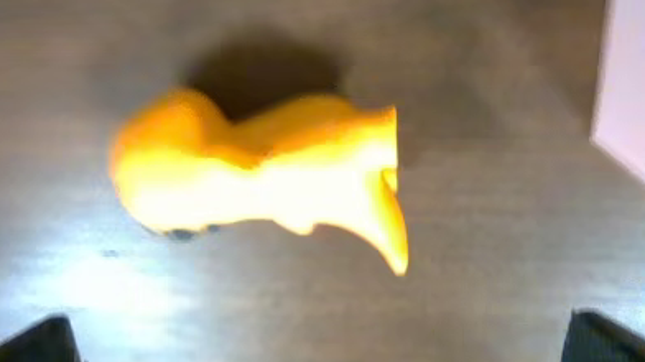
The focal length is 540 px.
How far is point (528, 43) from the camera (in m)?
0.268
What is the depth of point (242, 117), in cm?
30.3
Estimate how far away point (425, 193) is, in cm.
29.8
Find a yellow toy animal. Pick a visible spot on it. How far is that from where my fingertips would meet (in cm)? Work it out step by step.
Where the fingertips would meet: pixel (323, 342), depth ~ 9.5 cm
Yellow toy animal: pixel (295, 167), depth ~ 23.8 cm
Forward = object depth - fingertip depth = 23.8 - 9.5 = 14.3 cm
Right of the fingertips ~ -1.4 cm
Down from the fingertips ~ -2.8 cm
Straight-line distance = sqrt(forward**2 + right**2 + down**2) = sqrt(14.3**2 + (-1.4)**2 + (-2.8)**2) = 14.6 cm
